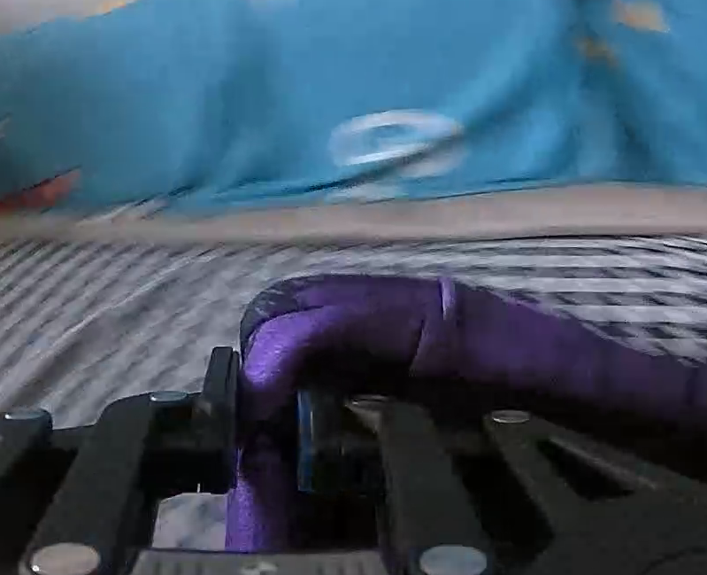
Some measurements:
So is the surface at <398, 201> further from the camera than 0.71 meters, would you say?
No
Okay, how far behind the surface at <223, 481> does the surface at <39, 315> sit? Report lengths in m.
0.329 meters
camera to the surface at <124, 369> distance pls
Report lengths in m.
0.357 meters
